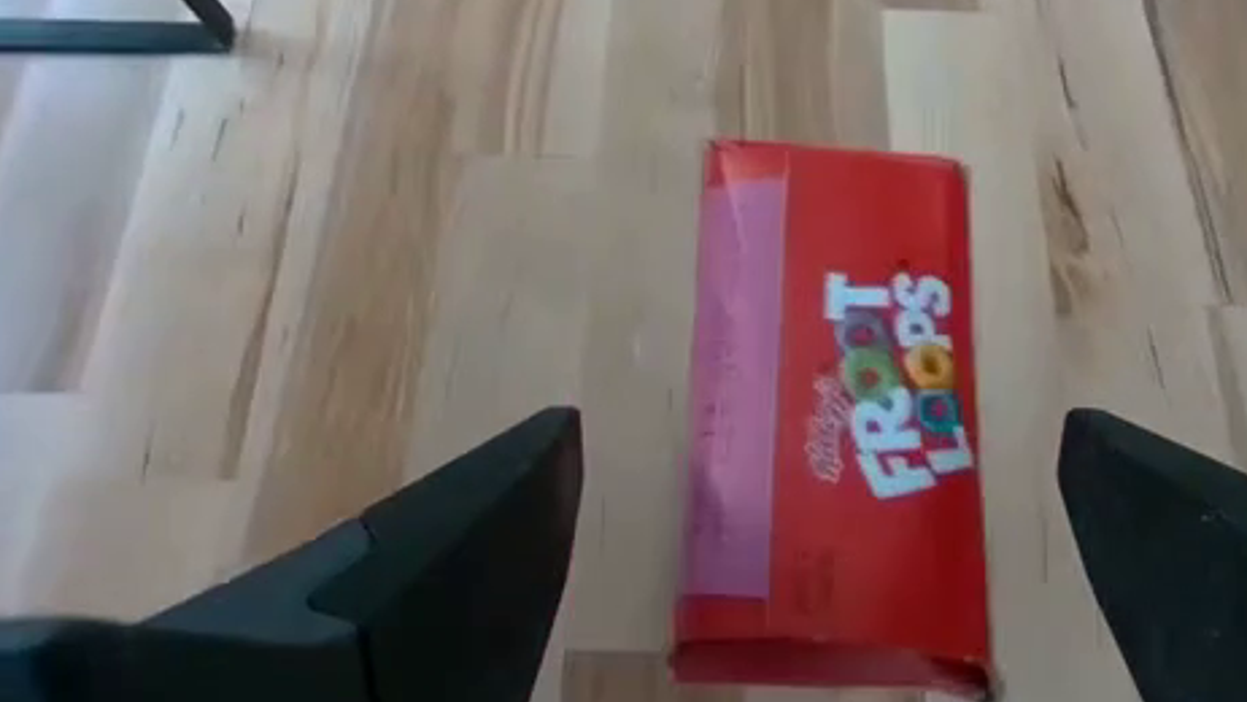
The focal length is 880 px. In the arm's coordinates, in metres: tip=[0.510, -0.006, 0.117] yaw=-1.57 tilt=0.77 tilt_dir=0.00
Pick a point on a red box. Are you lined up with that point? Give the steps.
Red box: at (835, 560)
Spot straight below the gripper: (834, 451)
Gap right in the picture ~ 0.000 m
Gap up in the picture ~ -0.013 m
Picture right, in the arm's axes = (cos(yaw), sin(yaw)) = (cos(-1.57), sin(-1.57)) = (0.001, -1.000)
Picture up, in the arm's axes = (-sin(yaw), cos(yaw)) = (1.000, 0.001)
Move = gap right * picture right + gap up * picture up = 0.000 * (0.001, -1.000) + (-0.013) * (1.000, 0.001) = (-0.013, 0.000) m
New position = tip + move = (0.510, -0.006) + (-0.013, 0.000) = (0.497, -0.006) m
Length of the move = sqrt((-0.013)**2 + 0.000**2) = 0.013 m
Lined up (within 0.02 m)? 0.013 < 0.02, so yes
